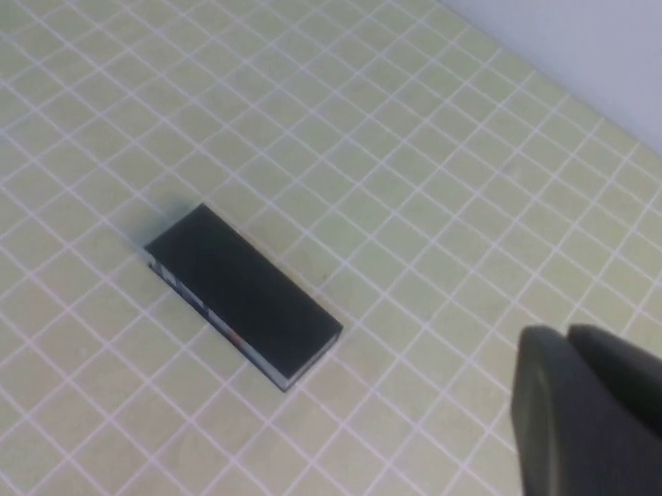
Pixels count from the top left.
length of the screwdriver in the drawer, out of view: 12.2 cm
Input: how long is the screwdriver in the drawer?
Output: 12.2 cm
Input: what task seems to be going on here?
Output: it's not certain, but the gripper may be about to pick something up off the tiled surface.
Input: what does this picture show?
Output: a black oblong block or box sitting on a pale, grid-lined surface, with a dark blurry shape at the lower right edge.
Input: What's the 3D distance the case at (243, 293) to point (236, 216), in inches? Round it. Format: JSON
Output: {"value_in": 4}
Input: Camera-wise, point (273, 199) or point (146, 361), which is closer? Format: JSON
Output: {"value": "point (146, 361)"}
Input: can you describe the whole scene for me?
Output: a black rectangular box-like object lies on a pale surface covered in a grid of light lines, like small tiles. a dark, blurry shape, likely part of the gripper, pokes in at the lower right. the top right corner is a plain greyish area.
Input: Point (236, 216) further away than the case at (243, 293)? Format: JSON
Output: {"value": true}
